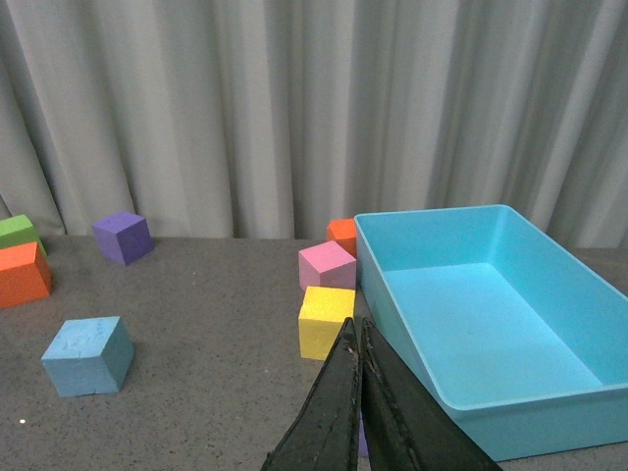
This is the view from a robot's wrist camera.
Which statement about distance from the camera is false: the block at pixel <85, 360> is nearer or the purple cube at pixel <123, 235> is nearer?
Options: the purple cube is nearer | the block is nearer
the purple cube is nearer
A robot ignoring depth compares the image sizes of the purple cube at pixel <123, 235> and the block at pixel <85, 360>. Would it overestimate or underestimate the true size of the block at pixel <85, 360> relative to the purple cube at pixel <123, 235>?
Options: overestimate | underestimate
overestimate
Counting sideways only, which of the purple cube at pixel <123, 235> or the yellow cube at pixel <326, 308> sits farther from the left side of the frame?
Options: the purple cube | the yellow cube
the yellow cube
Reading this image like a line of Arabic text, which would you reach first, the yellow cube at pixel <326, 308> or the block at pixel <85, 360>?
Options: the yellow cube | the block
the yellow cube
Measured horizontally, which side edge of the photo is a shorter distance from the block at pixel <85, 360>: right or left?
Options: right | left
left
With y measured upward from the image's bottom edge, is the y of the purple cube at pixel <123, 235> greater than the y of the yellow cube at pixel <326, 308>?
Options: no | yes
yes
